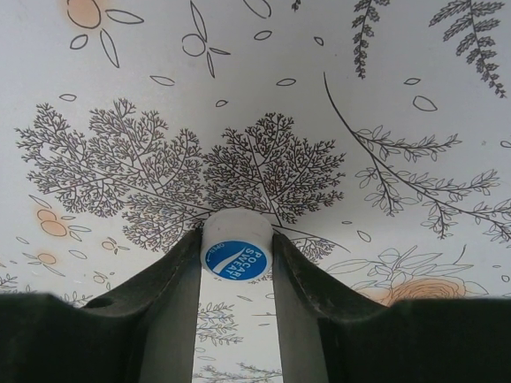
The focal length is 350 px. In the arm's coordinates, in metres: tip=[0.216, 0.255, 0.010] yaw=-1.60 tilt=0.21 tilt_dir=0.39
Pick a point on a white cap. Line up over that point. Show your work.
White cap: at (235, 254)
Going straight down, the gripper lands at: (237, 238)
Offset right in the picture ≈ 0.001 m
Offset up in the picture ≈ 0.005 m (as if seen from straight overhead; perspective puts the point's pixel below the landing spot)
Picture right, in the arm's axes = (cos(yaw), sin(yaw)) = (cos(-1.60), sin(-1.60)) = (-0.029, -1.000)
Picture up, in the arm's axes = (-sin(yaw), cos(yaw)) = (1.000, -0.029)
Move = offset right × picture right + offset up × picture up = 0.001 × (-0.029, -1.000) + 0.005 × (1.000, -0.029) = (0.005, -0.001) m
Goal = tip + move = (0.216, 0.255) + (0.005, -0.001) = (0.221, 0.254) m
Length of the move = √(0.005² + (-0.001)²) = 0.005 m
Lined up already (within 0.02 m)? 0.005 < 0.02, so yes
